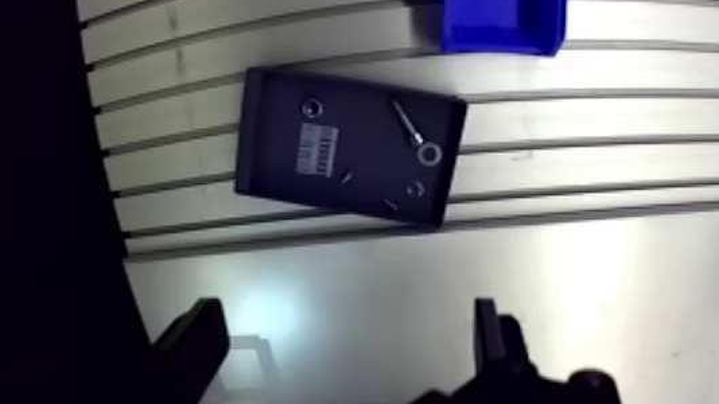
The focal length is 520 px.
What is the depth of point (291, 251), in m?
0.524
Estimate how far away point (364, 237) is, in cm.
52.5
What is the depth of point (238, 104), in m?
0.475
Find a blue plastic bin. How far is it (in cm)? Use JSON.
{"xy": [505, 18], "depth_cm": 45.0}
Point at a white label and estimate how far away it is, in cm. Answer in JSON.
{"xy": [317, 148], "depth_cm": 49.0}
